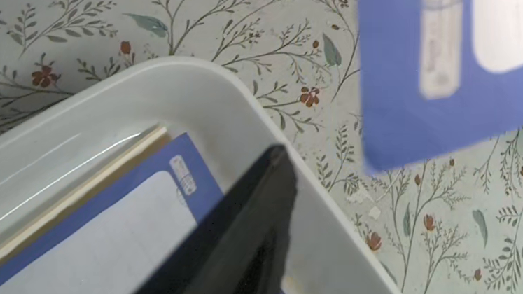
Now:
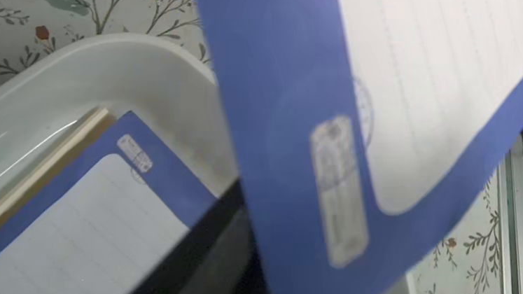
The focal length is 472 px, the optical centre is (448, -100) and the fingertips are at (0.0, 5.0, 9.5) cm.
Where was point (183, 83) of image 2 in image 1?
[234, 112]
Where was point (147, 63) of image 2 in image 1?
[207, 89]
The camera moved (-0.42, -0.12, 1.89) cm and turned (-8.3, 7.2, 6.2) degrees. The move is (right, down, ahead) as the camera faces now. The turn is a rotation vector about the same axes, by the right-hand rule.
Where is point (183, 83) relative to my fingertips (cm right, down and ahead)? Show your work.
In image 1: (234, 112)
Lens distortion: small, but non-square pixels can throw off triangulation
Estimated depth ≈ 28.9 cm
Right of the camera ≈ -16.3 cm
Down from the camera ≈ 10.5 cm
From the fingertips = (right, down, depth) − fingertips = (-16.3, 10.5, 28.9) − (0.0, 5.0, 9.5) = (-16.3, 5.5, 19.4) cm
Between the fingers? no
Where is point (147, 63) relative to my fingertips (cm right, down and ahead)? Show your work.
In image 1: (207, 89)
Lens distortion: small, but non-square pixels can throw off triangulation
Estimated depth ≈ 28.0 cm
Right of the camera ≈ -17.9 cm
Down from the camera ≈ 9.1 cm
From the fingertips = (right, down, depth) − fingertips = (-17.9, 9.1, 28.0) − (0.0, 5.0, 9.5) = (-17.9, 4.1, 18.5) cm
Between the fingers? no
